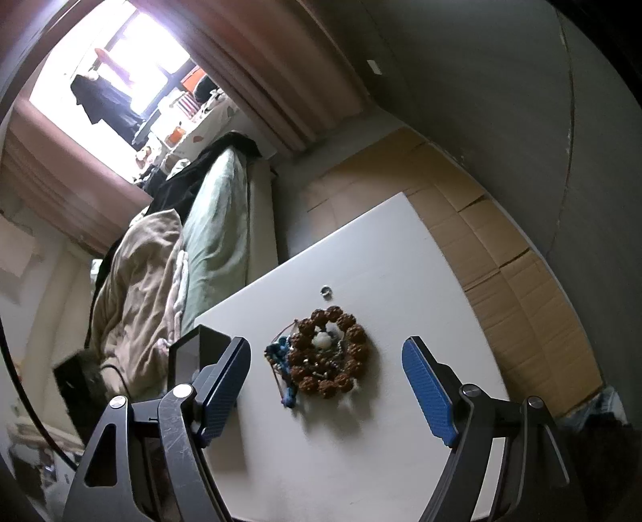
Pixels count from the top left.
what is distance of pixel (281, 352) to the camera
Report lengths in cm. Somewhere near 27.1 centimeters.
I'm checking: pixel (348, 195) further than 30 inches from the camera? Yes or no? Yes
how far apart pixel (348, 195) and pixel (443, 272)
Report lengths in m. Somewhere around 0.918 meters.
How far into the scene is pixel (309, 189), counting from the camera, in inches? 49.5 inches.
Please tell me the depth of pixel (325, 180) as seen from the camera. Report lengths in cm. It's 122.3 centimeters away.
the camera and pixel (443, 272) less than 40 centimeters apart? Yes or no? Yes
